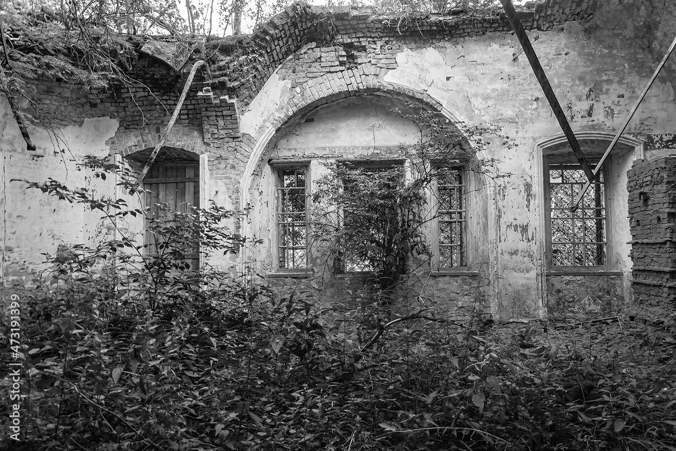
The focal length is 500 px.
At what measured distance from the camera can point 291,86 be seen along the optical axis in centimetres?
822

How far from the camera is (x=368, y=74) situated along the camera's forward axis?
8.03 m

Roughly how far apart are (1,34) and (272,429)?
3969mm

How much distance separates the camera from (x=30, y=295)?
13.4 ft

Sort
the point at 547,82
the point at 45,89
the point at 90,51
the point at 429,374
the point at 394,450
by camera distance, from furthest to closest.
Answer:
the point at 45,89, the point at 547,82, the point at 90,51, the point at 429,374, the point at 394,450

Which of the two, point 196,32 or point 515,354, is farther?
point 196,32

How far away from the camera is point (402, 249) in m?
7.38

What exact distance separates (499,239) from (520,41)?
9.38 feet

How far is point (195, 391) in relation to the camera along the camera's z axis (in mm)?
2799

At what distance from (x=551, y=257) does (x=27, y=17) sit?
8.62m

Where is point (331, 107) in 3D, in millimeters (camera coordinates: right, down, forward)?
(-107, -1965, 8328)

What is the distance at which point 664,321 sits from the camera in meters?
4.39

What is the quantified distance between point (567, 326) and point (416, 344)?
90.3 inches

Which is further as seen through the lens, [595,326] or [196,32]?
[196,32]

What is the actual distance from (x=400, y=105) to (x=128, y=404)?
6.72 metres

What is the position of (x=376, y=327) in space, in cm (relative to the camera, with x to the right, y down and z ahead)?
(27, 70, 345)

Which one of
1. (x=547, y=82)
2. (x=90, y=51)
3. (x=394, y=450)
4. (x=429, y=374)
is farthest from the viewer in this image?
(x=547, y=82)

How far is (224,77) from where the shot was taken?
7836 mm

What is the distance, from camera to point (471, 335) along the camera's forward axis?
10.9 ft

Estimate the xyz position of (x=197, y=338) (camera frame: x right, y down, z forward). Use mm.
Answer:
(-952, 766, 3404)

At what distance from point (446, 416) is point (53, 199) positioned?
7508 millimetres

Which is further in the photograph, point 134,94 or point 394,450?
point 134,94

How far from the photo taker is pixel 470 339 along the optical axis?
11.4 feet
